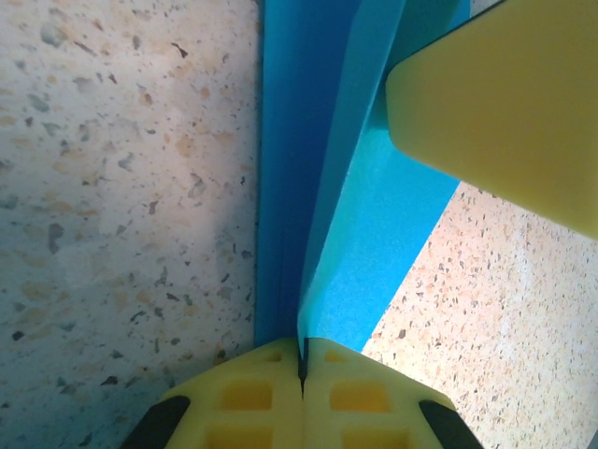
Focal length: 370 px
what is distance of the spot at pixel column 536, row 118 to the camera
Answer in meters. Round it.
The depth is 0.05 m.
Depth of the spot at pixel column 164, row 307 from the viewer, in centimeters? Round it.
Around 8 cm.
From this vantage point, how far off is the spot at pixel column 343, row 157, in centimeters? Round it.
9 cm, roughly.
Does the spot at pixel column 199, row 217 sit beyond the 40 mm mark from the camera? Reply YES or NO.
YES
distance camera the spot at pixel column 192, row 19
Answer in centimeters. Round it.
Close to 7 cm.
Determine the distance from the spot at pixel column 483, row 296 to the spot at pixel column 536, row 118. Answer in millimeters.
~133 mm
